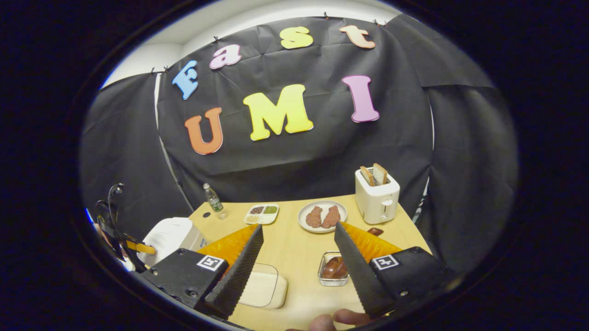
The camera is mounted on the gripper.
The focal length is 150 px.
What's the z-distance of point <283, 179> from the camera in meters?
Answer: It's about 0.839 meters away.
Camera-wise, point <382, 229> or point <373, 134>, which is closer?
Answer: Point <382, 229> sits closer.
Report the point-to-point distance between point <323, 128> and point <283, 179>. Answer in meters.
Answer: Best guess: 0.386 meters.
